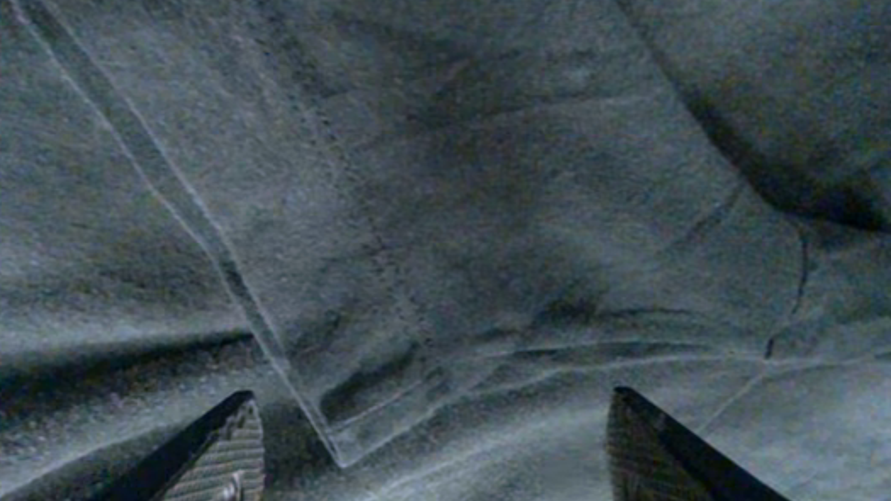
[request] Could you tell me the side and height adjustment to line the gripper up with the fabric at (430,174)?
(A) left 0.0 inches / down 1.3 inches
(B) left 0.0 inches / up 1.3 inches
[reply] B
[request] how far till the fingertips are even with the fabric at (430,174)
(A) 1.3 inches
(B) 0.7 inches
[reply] A
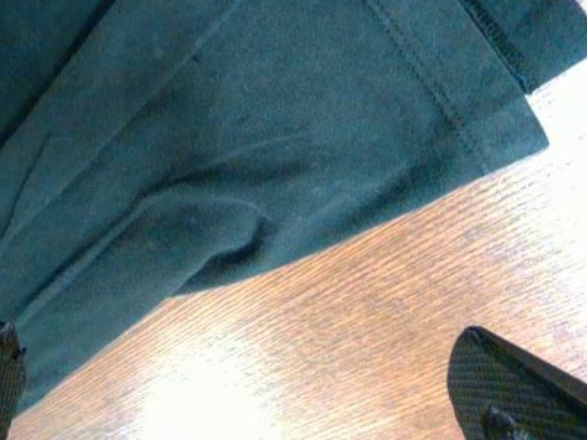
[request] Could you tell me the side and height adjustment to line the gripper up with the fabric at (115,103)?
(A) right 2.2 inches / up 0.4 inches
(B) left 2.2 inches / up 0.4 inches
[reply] B
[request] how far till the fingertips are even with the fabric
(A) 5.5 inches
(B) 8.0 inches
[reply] A
